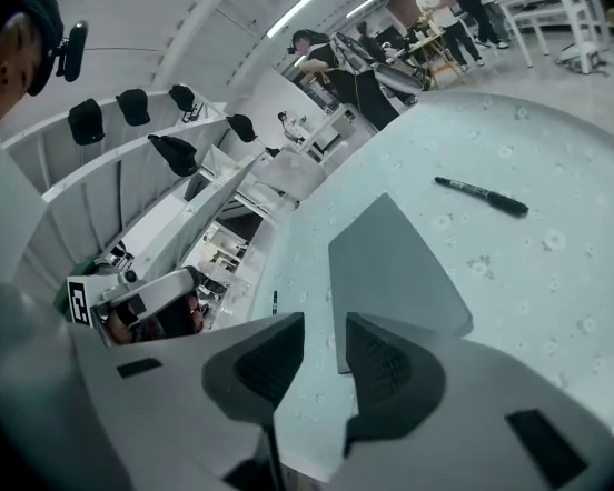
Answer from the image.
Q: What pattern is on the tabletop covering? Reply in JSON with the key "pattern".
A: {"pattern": "floral"}
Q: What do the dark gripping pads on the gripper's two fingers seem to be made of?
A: Black rubber or plastic
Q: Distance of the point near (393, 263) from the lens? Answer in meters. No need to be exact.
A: 0.2 meters
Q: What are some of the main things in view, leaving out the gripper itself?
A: A marker, a flat grey object, a table, black caps, people
